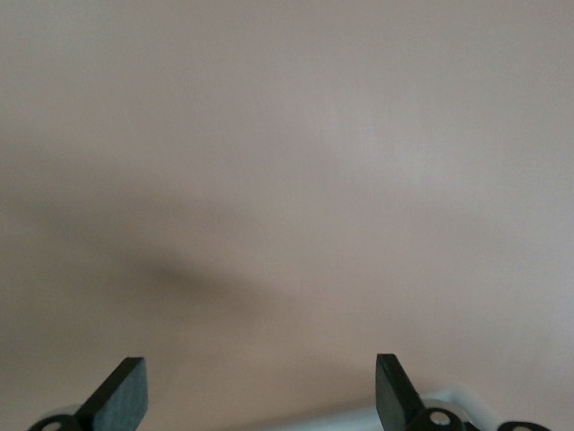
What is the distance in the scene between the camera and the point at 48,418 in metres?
0.107

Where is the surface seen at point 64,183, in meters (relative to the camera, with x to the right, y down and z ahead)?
(-0.157, -0.022, 0.273)

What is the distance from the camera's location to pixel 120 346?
298 millimetres

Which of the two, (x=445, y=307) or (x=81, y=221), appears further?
(x=445, y=307)

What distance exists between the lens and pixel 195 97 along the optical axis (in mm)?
273

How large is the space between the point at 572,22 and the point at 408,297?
0.803 ft

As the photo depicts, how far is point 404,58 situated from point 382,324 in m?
0.207

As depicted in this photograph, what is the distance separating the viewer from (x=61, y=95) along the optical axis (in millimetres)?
264

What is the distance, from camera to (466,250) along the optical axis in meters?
0.317

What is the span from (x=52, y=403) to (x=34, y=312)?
0.246 feet

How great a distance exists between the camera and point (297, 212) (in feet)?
0.970

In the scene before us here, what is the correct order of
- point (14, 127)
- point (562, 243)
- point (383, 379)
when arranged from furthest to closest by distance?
point (562, 243), point (14, 127), point (383, 379)

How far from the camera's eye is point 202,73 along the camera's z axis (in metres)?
0.271

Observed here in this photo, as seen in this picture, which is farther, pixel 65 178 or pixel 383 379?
pixel 65 178

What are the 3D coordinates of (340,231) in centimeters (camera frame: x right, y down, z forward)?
(4.1, 1.2, 30.2)

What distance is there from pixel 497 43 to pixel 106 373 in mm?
390

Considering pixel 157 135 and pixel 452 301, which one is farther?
pixel 452 301

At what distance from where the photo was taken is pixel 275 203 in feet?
0.960

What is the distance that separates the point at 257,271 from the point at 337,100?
0.141m

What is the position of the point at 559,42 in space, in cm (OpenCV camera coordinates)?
(20.9, -13.2, 29.6)

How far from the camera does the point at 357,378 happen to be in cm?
32.4

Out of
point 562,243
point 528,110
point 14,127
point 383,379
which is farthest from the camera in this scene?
point 562,243

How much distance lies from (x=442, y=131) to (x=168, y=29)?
21.2 cm
